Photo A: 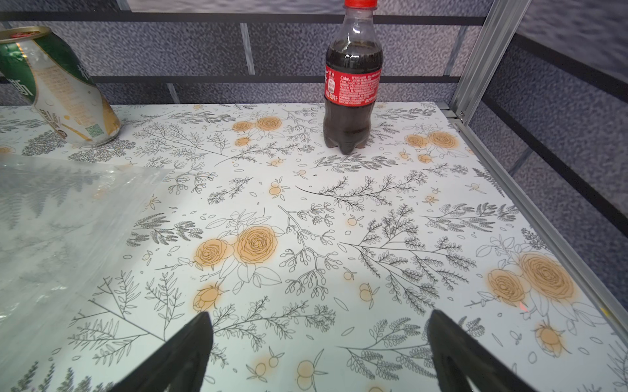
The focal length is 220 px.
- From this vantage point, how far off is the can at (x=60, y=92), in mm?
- 250 mm
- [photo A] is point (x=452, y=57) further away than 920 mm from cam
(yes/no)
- no
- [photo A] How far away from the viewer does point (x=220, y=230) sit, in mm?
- 219 mm
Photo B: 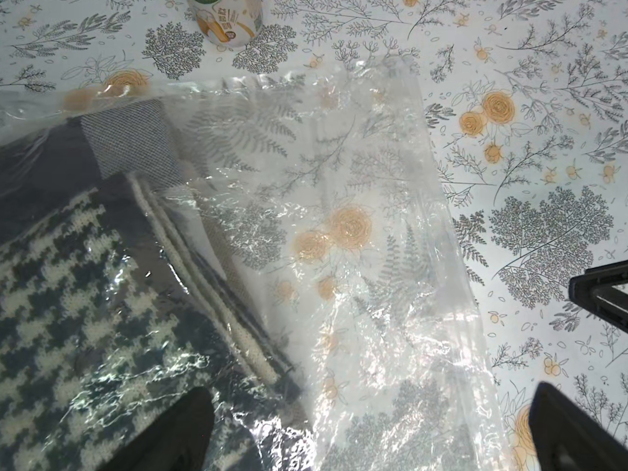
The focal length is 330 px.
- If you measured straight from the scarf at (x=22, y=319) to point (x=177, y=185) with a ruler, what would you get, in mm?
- 107 mm
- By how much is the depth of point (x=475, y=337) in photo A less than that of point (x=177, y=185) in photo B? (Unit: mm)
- 95 mm
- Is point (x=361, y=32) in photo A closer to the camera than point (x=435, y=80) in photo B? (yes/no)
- yes
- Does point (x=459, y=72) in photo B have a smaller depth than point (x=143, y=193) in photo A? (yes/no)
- no
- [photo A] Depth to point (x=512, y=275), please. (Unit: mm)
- 193 mm
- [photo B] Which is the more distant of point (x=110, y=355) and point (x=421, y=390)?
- point (x=421, y=390)
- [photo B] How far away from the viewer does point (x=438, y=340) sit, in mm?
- 289 mm
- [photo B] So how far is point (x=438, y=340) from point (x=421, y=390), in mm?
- 43 mm
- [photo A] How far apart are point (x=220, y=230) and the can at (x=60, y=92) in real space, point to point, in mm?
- 243 mm
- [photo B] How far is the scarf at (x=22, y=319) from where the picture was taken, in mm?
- 207 mm
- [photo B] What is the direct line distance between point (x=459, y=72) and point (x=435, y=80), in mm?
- 32 mm
